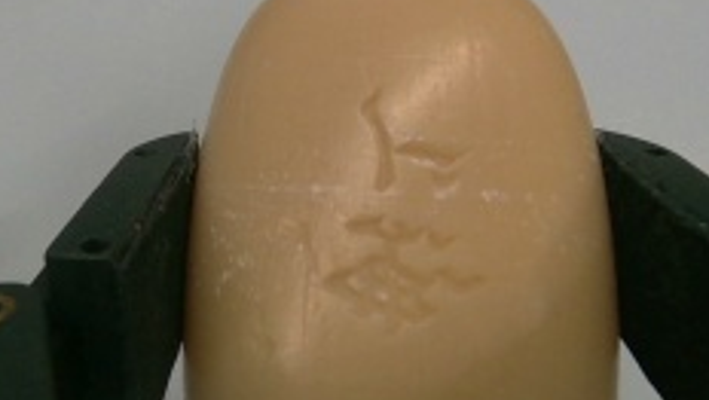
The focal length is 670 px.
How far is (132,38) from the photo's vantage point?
0.219 meters

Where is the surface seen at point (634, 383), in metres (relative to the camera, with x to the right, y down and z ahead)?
(0.071, 0.047, 0.178)

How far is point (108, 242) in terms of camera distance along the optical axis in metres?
0.069

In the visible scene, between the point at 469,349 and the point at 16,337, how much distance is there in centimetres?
4.7

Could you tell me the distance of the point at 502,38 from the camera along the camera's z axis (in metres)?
0.089

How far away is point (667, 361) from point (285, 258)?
0.047 m

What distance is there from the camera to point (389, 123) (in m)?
0.082

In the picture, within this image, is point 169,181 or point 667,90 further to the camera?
point 667,90

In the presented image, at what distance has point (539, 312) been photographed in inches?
3.08

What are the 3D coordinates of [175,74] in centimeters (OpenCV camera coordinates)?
(-5.9, -4.1, 21.3)

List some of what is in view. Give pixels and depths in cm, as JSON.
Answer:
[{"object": "soap", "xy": [398, 233], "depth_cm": 7.9}]

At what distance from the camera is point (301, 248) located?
0.079 metres

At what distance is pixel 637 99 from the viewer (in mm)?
219

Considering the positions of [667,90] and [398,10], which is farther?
[667,90]

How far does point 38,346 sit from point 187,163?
0.114 ft

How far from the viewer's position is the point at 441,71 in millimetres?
85

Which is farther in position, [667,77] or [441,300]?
[667,77]
